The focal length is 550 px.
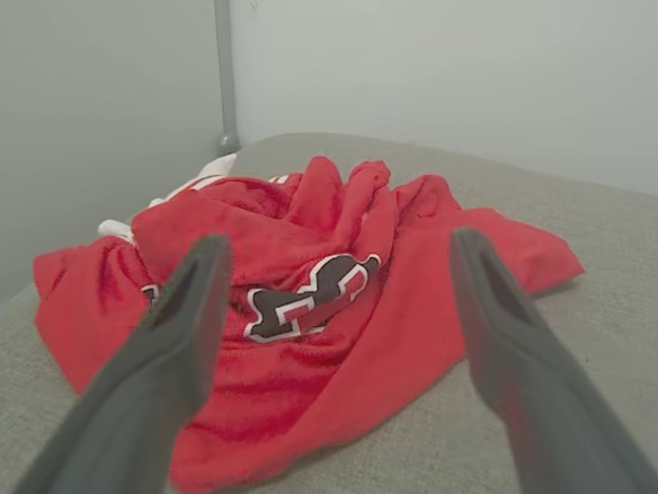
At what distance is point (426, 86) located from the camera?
2.221 ft

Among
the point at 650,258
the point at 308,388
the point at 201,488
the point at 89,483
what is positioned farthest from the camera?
the point at 650,258

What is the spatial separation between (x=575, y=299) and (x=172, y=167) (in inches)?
21.99

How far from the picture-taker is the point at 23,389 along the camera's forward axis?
0.27 meters

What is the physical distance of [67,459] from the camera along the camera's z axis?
0.219 feet

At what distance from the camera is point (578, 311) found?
0.30 m

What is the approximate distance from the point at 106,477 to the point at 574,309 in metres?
0.29

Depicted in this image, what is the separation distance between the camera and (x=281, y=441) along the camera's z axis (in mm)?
231

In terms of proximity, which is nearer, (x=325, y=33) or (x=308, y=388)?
(x=308, y=388)

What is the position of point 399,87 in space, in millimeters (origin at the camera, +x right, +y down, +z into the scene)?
(89, -204, 694)

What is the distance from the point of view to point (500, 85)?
2.080 ft

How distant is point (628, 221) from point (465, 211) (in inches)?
5.22

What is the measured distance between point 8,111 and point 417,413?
18.15 inches

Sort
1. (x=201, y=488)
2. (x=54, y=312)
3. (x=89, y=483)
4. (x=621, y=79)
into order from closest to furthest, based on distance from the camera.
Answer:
1. (x=89, y=483)
2. (x=201, y=488)
3. (x=54, y=312)
4. (x=621, y=79)

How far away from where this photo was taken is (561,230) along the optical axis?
0.38m

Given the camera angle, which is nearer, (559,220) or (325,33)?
(559,220)

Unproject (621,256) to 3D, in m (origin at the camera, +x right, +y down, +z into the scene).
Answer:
(0.193, 0.007, 0.355)

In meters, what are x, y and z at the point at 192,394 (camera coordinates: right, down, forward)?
(-0.021, 0.022, 0.087)

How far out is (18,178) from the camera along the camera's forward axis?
1.762ft

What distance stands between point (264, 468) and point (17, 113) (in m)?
0.44

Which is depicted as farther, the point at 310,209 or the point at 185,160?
the point at 185,160

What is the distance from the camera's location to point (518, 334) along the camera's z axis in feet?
0.25

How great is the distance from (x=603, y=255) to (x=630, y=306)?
0.06 meters
